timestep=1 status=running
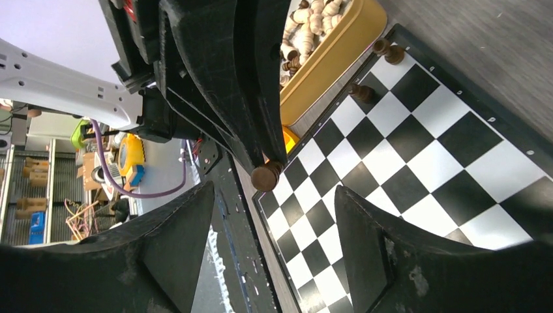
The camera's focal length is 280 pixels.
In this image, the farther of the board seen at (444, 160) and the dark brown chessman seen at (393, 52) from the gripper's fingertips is the dark brown chessman.
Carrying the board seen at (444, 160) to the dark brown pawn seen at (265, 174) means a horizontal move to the left in the frame.
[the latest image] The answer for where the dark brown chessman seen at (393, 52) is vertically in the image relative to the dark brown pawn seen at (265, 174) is up.
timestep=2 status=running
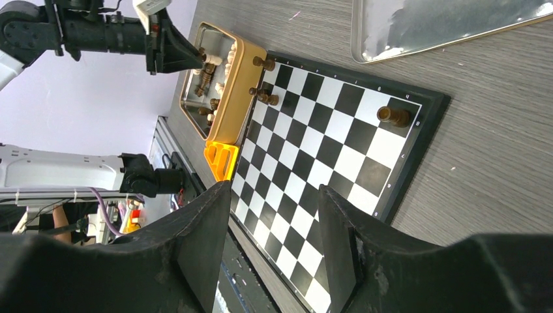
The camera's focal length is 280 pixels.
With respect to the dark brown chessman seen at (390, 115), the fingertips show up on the left side of the frame.
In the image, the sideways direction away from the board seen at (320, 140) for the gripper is left.
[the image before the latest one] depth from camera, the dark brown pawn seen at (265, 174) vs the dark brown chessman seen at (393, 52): closer
